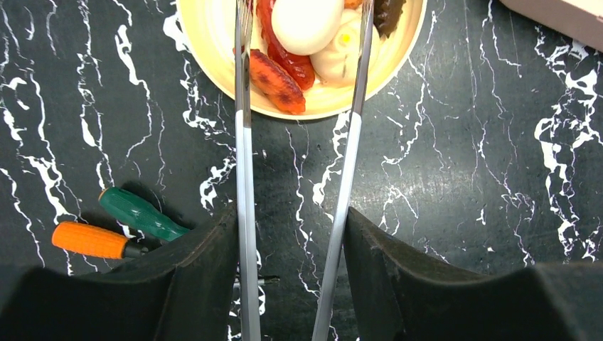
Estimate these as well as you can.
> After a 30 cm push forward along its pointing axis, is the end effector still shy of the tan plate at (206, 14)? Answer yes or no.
No.
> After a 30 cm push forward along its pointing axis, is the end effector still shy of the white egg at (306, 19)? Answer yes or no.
No.
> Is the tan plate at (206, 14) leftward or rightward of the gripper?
left
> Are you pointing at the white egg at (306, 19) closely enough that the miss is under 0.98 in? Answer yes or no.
No.
